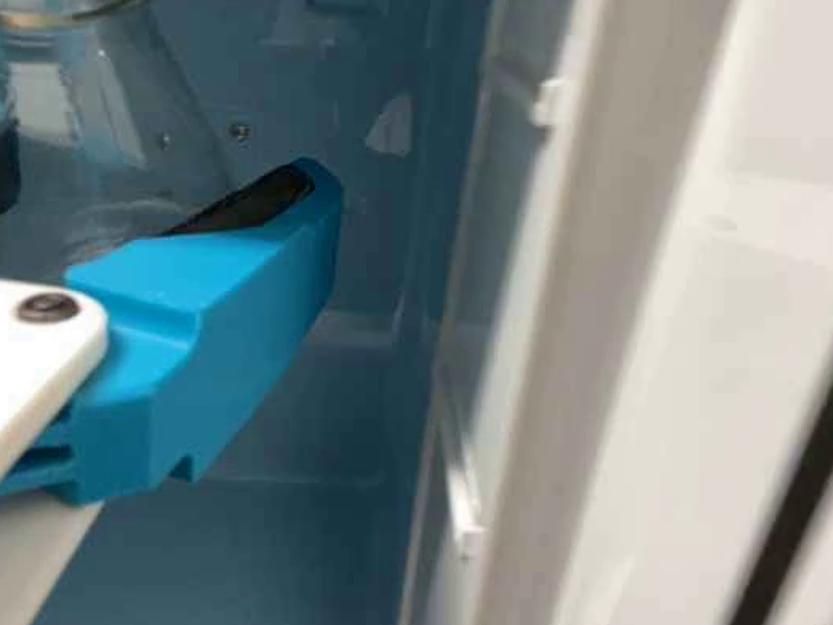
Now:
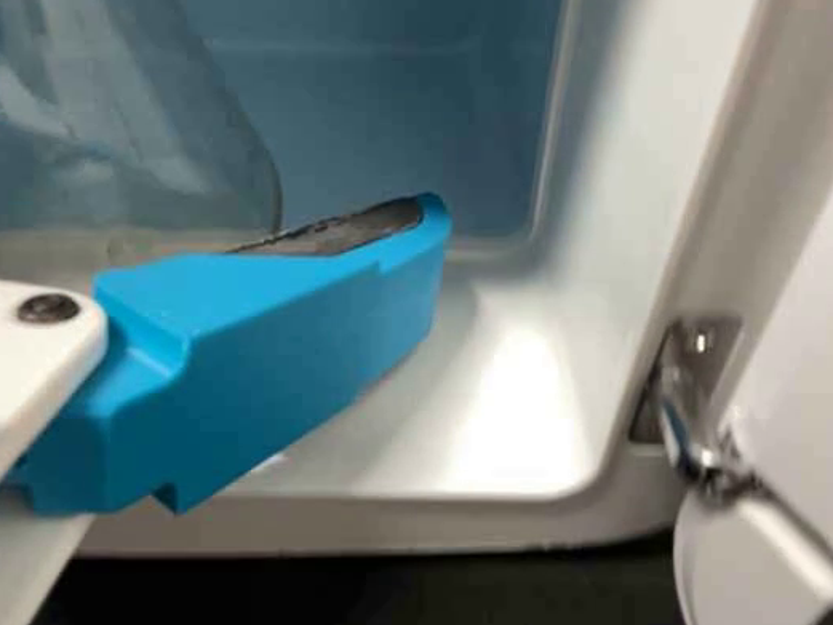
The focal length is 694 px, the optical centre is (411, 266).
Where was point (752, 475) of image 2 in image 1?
out of view
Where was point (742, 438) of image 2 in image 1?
out of view
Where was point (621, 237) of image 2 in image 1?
out of view
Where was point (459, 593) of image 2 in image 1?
out of view
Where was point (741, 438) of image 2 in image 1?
out of view
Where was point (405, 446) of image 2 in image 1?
out of view
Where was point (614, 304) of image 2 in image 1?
out of view
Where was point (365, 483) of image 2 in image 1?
out of view
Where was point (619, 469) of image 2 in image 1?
out of view
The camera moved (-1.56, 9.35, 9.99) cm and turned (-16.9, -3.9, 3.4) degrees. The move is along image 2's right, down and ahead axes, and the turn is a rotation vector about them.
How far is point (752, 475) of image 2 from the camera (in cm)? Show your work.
In image 1: out of view, so can't triangulate
Estimated depth: about 11.0 cm
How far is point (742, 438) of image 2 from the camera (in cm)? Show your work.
In image 1: out of view, so can't triangulate
Estimated depth: about 11.1 cm
